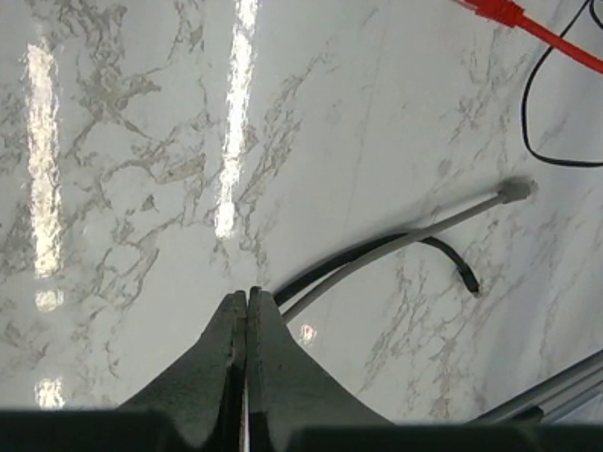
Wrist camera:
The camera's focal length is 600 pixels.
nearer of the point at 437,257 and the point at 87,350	the point at 87,350
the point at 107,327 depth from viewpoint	0.278 metres
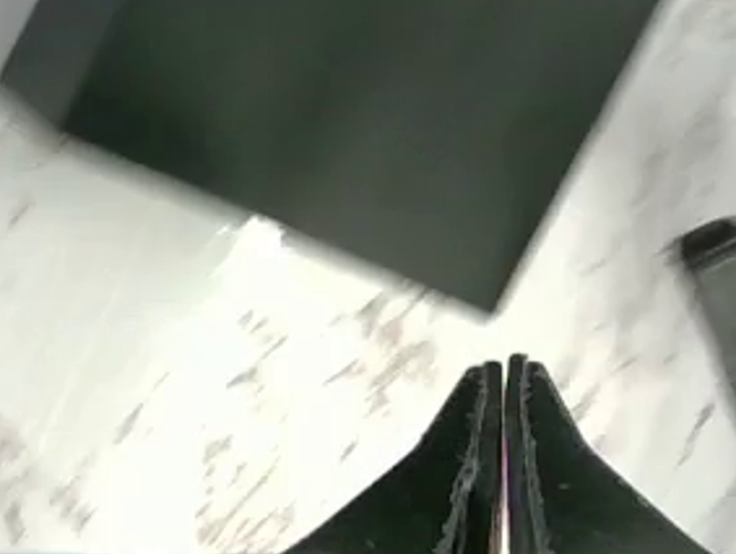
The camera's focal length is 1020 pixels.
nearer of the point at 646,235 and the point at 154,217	the point at 154,217
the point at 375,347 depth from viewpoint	0.228 metres
